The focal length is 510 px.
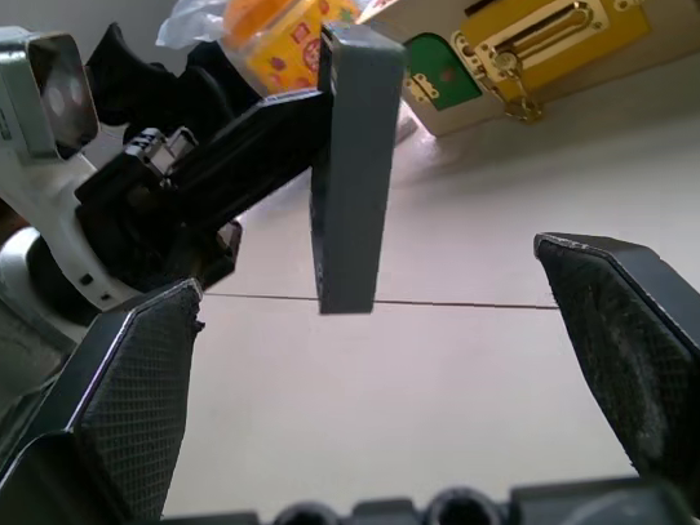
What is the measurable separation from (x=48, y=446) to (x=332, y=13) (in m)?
0.586

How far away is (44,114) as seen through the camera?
155 millimetres

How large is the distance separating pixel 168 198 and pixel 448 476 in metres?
0.155

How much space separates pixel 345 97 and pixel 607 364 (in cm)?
9.5

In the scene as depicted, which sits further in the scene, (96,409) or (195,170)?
(195,170)

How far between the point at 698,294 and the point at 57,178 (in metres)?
0.179

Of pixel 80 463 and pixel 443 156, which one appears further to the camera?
pixel 443 156

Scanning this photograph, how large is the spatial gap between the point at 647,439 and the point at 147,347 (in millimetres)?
74

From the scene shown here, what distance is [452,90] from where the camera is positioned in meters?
0.402

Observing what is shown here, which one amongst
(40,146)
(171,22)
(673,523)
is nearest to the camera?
(673,523)

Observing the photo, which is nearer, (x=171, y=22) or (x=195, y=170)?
(x=195, y=170)

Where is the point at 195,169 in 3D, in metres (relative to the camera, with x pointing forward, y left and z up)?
(0.166, 0.052, 0.031)

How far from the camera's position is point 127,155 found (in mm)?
170

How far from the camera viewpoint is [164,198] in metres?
0.169

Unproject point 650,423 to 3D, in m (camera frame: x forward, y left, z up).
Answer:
(0.069, -0.040, -0.022)

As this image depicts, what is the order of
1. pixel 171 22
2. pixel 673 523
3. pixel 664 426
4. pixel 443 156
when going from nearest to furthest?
pixel 673 523 < pixel 664 426 < pixel 443 156 < pixel 171 22

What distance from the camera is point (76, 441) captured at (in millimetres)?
61

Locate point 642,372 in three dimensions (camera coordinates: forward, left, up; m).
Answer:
(0.070, -0.040, -0.015)

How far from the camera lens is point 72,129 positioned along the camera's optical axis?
6.72 inches

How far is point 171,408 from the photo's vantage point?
0.082 m

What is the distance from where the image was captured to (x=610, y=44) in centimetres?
31.8

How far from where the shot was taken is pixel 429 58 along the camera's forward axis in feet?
1.273

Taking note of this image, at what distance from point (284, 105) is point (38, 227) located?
93 mm
